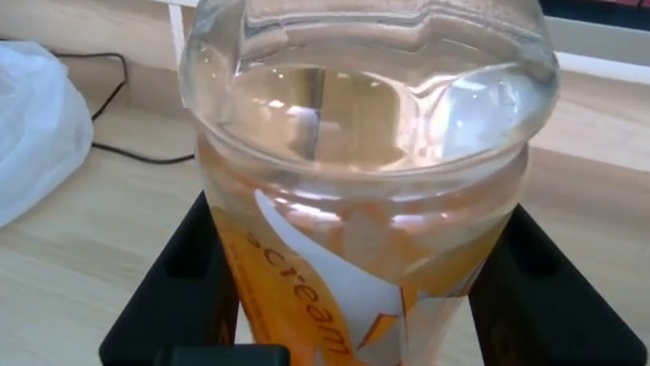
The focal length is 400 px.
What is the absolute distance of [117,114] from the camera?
566 mm

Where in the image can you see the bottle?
(366, 197)

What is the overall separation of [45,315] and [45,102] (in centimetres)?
25.0

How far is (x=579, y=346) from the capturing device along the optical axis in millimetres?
65

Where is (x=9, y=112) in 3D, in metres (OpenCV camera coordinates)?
(-0.356, -0.080, 0.439)

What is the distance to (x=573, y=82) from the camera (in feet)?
1.649

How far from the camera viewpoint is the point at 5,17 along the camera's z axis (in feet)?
2.370

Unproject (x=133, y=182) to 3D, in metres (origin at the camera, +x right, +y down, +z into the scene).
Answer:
(-0.224, 0.000, 0.462)

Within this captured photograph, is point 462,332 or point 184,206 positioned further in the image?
point 184,206

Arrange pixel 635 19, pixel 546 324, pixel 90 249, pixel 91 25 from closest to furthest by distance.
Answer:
pixel 546 324 < pixel 90 249 < pixel 91 25 < pixel 635 19

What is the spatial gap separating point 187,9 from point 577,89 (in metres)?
0.515

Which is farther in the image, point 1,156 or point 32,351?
point 1,156

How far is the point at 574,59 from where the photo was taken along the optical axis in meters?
0.427

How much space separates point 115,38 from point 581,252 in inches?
29.59

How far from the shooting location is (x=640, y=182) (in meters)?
0.537

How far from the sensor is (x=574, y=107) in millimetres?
524

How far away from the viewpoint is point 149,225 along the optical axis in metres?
0.415

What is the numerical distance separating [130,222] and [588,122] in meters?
0.580
